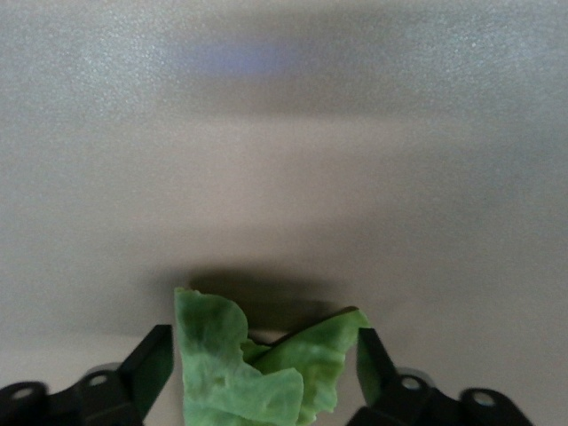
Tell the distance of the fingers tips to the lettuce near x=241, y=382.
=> 2.5 centimeters.
